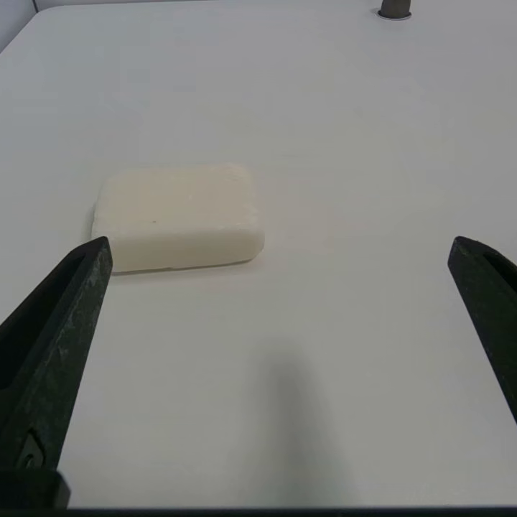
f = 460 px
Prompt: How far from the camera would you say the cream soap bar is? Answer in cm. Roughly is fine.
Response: 23

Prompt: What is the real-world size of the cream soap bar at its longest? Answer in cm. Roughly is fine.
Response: 8

